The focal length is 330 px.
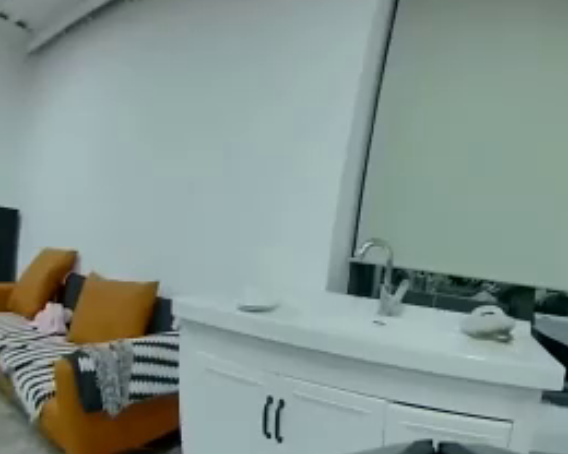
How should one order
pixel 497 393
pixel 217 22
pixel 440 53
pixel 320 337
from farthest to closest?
pixel 217 22 → pixel 440 53 → pixel 320 337 → pixel 497 393

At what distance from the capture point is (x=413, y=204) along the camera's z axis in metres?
1.328

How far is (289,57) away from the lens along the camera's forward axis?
1.582 meters

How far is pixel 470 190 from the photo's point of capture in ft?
3.960

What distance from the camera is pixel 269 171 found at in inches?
59.66

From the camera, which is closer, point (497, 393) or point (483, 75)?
point (497, 393)

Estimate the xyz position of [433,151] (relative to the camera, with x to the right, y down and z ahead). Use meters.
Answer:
(0.609, -0.344, 1.317)

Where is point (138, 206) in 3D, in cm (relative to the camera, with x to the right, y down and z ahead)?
(-81.5, -12.5, 198.5)

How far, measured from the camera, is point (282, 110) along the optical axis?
5.044 feet

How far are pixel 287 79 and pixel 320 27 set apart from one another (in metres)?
0.301

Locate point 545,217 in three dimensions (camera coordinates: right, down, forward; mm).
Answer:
(998, -76, 1027)

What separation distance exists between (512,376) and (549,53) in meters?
1.463

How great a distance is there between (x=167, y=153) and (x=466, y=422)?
1.873 m

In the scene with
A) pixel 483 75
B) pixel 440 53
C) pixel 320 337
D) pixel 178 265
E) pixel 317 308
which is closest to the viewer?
pixel 320 337

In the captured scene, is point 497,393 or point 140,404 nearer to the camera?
point 497,393

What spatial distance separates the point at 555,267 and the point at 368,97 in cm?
110.6

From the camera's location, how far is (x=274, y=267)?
4.693 ft

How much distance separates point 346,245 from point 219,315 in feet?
2.261

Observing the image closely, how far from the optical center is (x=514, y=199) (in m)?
1.105

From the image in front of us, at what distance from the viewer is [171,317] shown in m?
1.666

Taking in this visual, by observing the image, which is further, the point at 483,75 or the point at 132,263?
the point at 132,263

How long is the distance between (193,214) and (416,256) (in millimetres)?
1080

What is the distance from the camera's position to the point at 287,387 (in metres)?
0.811
